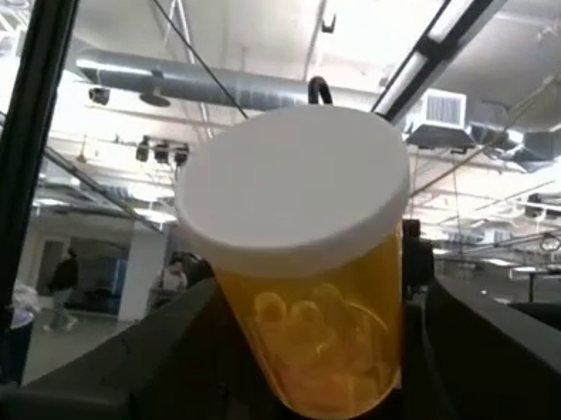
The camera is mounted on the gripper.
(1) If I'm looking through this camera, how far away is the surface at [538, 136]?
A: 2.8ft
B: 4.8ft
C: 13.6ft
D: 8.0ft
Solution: C
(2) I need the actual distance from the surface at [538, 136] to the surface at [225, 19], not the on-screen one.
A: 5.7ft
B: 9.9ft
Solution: B
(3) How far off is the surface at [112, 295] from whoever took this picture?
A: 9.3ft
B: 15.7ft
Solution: B
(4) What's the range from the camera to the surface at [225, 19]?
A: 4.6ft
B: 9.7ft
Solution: B
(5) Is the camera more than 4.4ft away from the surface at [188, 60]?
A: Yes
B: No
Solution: A
